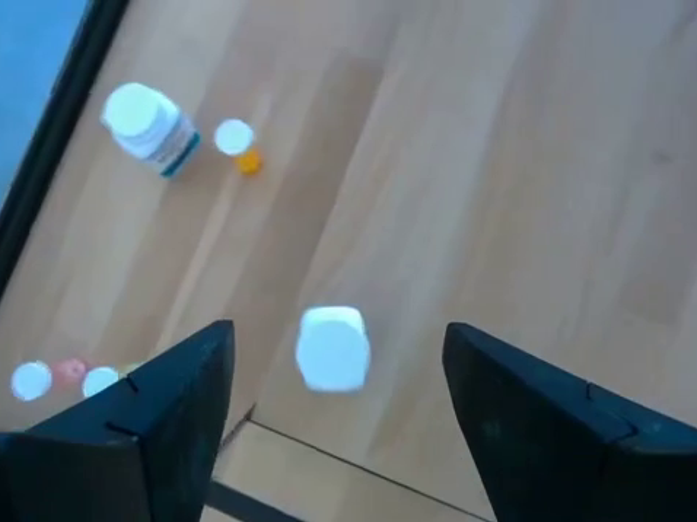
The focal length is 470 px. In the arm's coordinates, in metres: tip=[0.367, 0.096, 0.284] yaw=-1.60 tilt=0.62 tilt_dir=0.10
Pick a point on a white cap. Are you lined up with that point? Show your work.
White cap: pixel (333, 347)
Spot straight below the gripper: (343, 377)
Error right in the image ≈ -0.004 m
Error up in the image ≈ 0.016 m
Image right, in the arm's axes = (cos(yaw), sin(yaw)) = (cos(-1.60), sin(-1.60)) = (-0.029, -1.000)
Image up, in the arm's axes = (-sin(yaw), cos(yaw)) = (1.000, -0.029)
Move = error right × image right + error up × image up = -0.004 × (-0.029, -1.000) + 0.016 × (1.000, -0.029) = (0.016, 0.004) m
Target = tip + move = (0.367, 0.096) + (0.016, 0.004) = (0.383, 0.100) m
Distance to move = √(0.016² + 0.004²) = 0.016 m
Lined up (within 0.02 m)? 0.016 < 0.02, so yes
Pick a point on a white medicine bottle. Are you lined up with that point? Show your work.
White medicine bottle: pixel (152, 129)
Spot straight below the gripper: (343, 377)
Error right in the image ≈ -0.131 m
Error up in the image ≈ 0.173 m
Image right, in the arm's axes = (cos(yaw), sin(yaw)) = (cos(-1.60), sin(-1.60)) = (-0.029, -1.000)
Image up, in the arm's axes = (-sin(yaw), cos(yaw)) = (1.000, -0.029)
Move = error right × image right + error up × image up = -0.131 × (-0.029, -1.000) + 0.173 × (1.000, -0.029) = (0.177, 0.126) m
Target = tip + move = (0.367, 0.096) + (0.177, 0.126) = (0.544, 0.222) m
Distance to move = √(0.177² + 0.126²) = 0.217 m
Lined up (within 0.02 m)? 0.217 ≥ 0.02, so no
